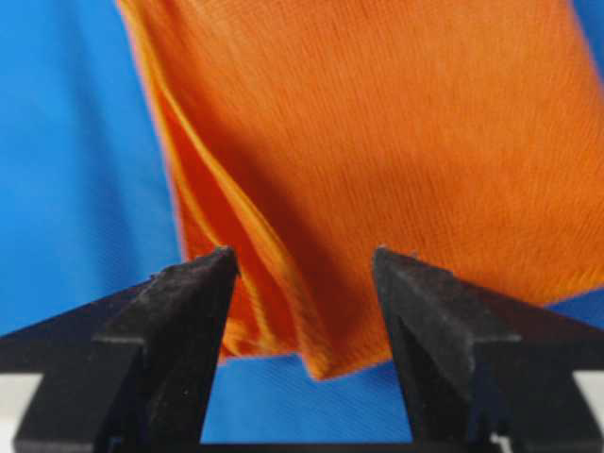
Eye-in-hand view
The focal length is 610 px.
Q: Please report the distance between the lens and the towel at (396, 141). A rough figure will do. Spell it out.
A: Twenty-one centimetres
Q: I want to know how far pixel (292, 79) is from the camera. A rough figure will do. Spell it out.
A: Twenty-two centimetres
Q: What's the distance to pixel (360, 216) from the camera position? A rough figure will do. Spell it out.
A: Twenty centimetres
